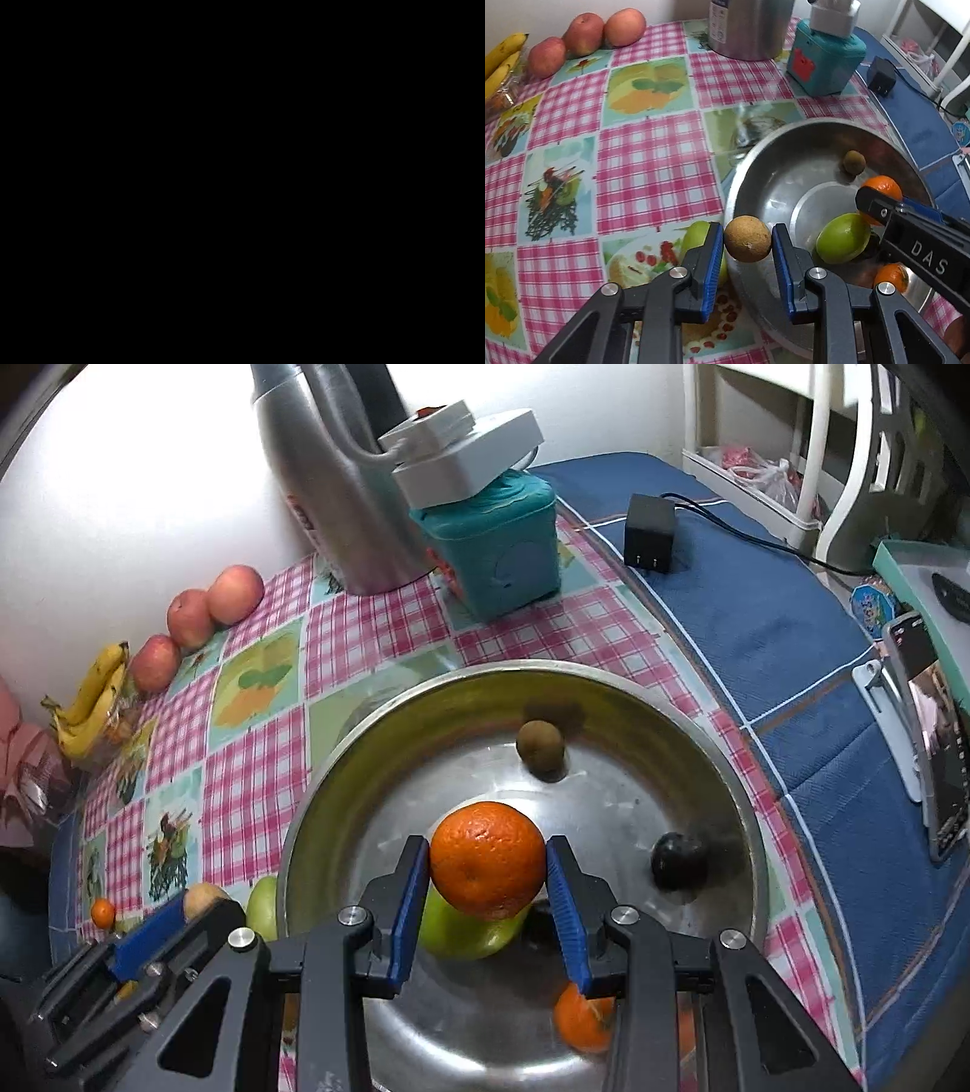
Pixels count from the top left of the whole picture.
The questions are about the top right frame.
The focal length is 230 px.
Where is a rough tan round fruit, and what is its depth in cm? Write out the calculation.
Location: (747, 239)
Endpoints: (746, 215), (749, 263)
Size in pixels = sqrt((749 - 746)**2 + (263 - 215)**2) = 48 px
True size ~ 2.6 cm
Distance = focal length * true size / size in pixels = 230 * 2.6 / 48 = 12.5 cm
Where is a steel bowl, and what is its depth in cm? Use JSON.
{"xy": [771, 167], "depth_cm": 21.4}
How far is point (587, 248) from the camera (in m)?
0.167
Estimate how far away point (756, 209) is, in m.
0.199
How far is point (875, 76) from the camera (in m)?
0.300
